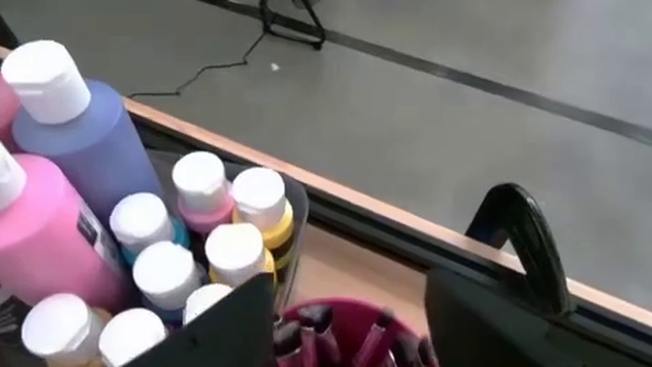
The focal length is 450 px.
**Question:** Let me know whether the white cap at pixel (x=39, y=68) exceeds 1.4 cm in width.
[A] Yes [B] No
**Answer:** A

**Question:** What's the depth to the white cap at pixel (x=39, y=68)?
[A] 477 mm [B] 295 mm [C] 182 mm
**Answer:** C

